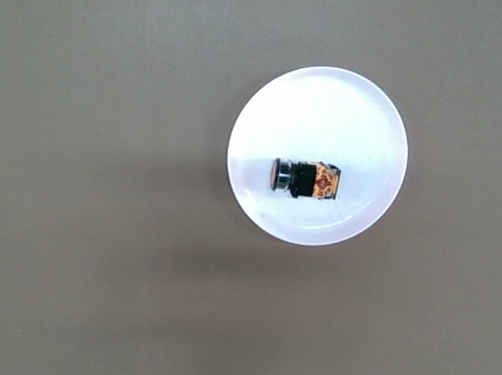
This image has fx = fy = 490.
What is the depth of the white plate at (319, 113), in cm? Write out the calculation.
Actual size ≈ 18.6 cm
Opposite edges: (253, 220), (382, 91)
Size in the image = sqrt((382 - 253)^2 + (220 - 91)^2) = 182 px
Depth = focal length * actual size / size in the image = 490 * 18.6 / 182 = 50.1 cm
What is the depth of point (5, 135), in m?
0.508
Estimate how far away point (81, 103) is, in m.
0.499
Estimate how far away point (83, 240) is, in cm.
54.1
